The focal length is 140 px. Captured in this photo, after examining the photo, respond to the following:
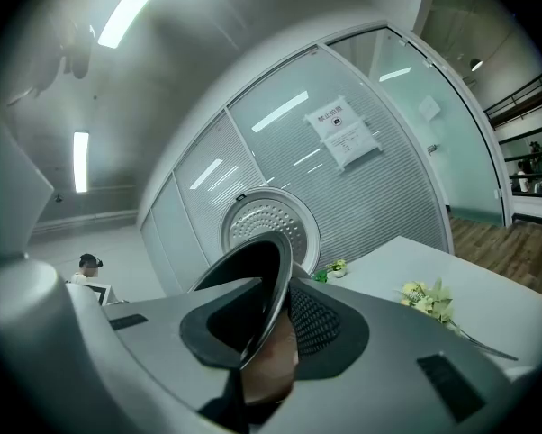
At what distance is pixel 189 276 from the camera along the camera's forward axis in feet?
5.63

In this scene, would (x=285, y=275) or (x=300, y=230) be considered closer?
(x=285, y=275)

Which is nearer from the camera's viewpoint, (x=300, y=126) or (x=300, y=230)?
(x=300, y=230)

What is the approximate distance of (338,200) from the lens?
0.86m

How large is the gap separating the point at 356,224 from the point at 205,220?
4.574 feet

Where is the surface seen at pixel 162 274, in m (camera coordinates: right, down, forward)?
(-2.132, 1.139, 2.172)

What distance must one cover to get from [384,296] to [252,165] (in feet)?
3.73

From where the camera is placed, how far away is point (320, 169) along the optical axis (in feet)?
2.87

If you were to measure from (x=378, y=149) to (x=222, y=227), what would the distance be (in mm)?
1025

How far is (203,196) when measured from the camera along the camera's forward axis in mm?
1360

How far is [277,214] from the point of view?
318mm

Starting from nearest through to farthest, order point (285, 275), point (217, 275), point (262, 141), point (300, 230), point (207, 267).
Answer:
point (285, 275) → point (217, 275) → point (300, 230) → point (262, 141) → point (207, 267)

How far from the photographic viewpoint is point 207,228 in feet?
4.56

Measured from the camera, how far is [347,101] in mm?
700

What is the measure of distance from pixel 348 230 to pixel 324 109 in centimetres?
88.8

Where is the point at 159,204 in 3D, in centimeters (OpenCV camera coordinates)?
(-176.5, -17.8, 181.5)

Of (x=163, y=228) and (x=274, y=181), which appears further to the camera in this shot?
(x=163, y=228)

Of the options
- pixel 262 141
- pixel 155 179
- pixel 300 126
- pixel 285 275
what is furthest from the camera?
pixel 155 179

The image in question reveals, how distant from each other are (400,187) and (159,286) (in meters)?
4.03

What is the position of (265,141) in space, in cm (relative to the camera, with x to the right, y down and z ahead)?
(-4.9, -60.1, 99.9)

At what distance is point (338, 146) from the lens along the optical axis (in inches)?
31.14

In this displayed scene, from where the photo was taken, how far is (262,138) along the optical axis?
3.290 feet

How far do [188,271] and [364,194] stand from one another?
2.20m
